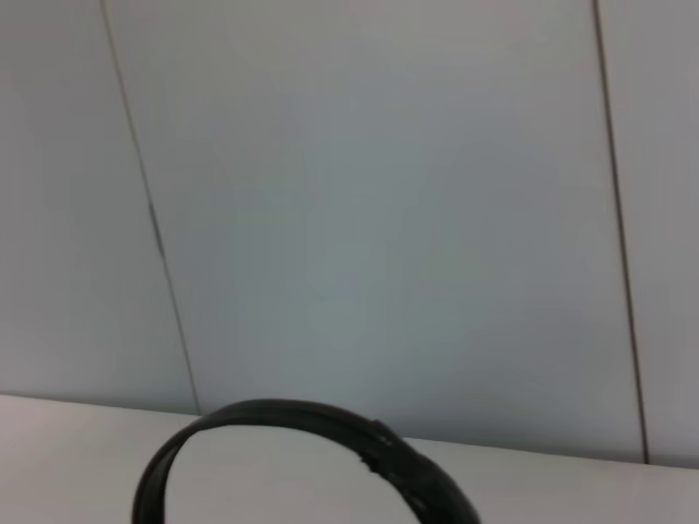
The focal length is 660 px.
1. Determine whether pixel (x=343, y=131) is located at a distance greater than 100 cm from the camera. Answer yes or no.
No.
2. Estimate, in the real 3D scene, the distance from pixel (x=22, y=110) to pixel (x=285, y=284). Reply in plain English.
My estimate is 32.6 cm.
3. By what amount is pixel (x=22, y=110) deeper than pixel (x=285, y=284)? Reply in plain English.
The gap is 9.0 cm.
